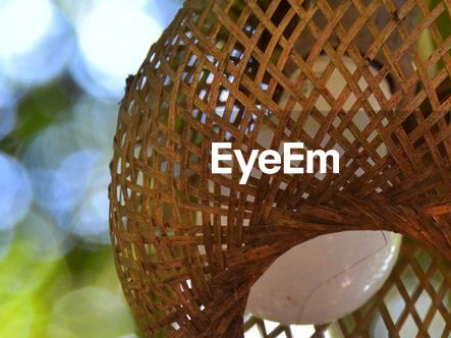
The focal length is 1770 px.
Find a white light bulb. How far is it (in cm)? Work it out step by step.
Location: (330, 255)
Edge pixels: (315, 323), (359, 64)
Span in the image = √((359 − 315)² + (323 − 64)²) = 263 px
Real span ≈ 12.6 cm
Distance = focal length × real span ÷ span in the image = 1770 × 12.6 ÷ 263 = 84.8 cm
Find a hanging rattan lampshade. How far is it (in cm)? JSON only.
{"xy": [428, 165], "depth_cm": 73.5}
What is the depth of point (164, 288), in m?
0.793
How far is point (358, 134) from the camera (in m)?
0.737
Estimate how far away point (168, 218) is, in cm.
80.0
